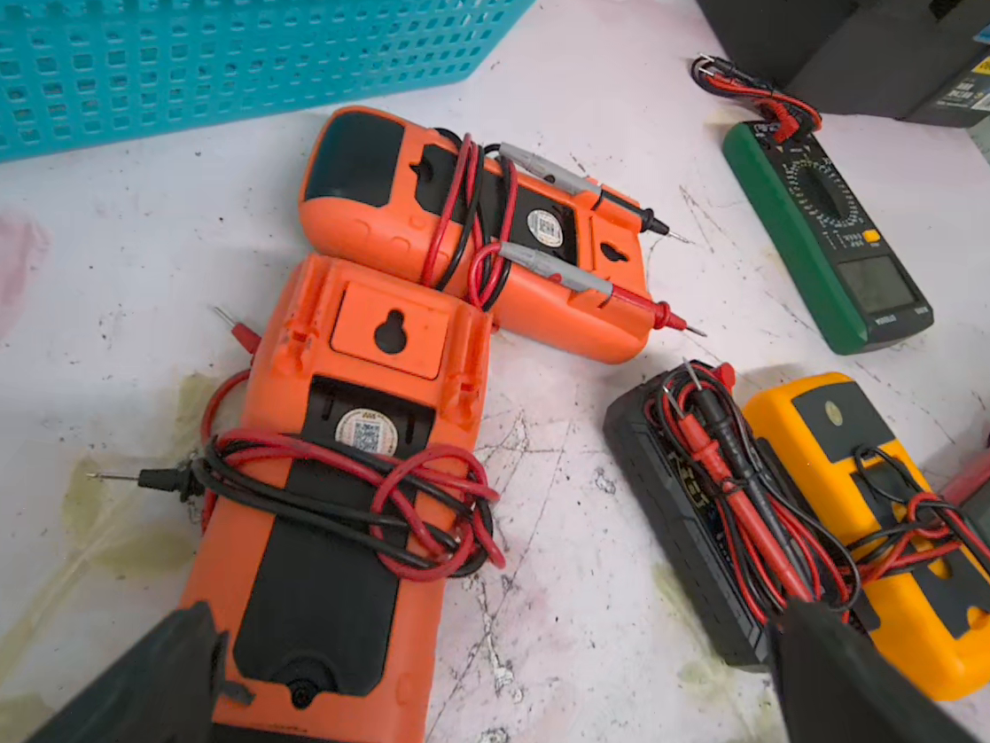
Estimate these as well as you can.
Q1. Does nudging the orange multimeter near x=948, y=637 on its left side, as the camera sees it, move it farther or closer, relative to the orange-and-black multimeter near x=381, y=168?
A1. farther

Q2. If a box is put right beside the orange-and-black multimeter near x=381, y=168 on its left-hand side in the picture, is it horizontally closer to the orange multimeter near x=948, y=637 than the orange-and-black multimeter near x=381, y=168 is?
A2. no

